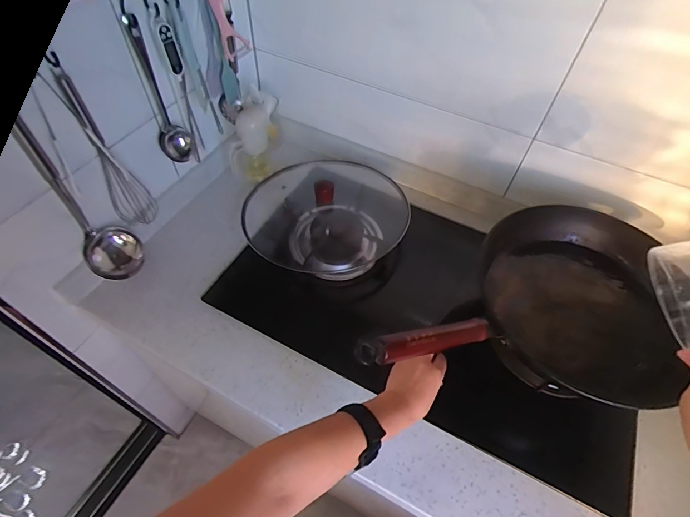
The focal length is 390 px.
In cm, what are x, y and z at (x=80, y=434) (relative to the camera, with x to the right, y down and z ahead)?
(-79.6, 53.0, 117.9)

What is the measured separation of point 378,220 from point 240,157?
12.18 inches

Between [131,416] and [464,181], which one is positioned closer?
[464,181]

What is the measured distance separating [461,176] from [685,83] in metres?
0.359

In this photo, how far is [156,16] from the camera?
22.62 inches

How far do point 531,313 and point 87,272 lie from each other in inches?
27.52

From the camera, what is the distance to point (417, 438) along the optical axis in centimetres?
57.1

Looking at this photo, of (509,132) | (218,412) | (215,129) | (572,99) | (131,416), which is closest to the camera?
(572,99)

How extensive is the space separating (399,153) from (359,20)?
254 mm

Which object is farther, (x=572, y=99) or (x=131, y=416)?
(x=131, y=416)

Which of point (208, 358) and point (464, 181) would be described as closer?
point (208, 358)

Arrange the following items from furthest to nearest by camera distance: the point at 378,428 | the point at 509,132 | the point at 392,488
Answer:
1. the point at 509,132
2. the point at 392,488
3. the point at 378,428

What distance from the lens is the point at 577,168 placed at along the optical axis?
2.285 ft

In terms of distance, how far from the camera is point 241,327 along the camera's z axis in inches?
26.02

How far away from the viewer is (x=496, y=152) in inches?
29.01

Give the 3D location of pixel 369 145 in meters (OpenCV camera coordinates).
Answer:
(0.053, -0.249, 0.863)

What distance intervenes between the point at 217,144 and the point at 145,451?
3.070 feet

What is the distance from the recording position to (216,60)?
2.409 ft

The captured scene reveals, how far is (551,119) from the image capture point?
0.653 metres

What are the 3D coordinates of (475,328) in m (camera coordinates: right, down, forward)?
(0.162, 0.088, 0.487)

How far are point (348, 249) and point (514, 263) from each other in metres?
0.293

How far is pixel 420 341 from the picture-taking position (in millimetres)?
445

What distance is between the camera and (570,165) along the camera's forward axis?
2.294 ft
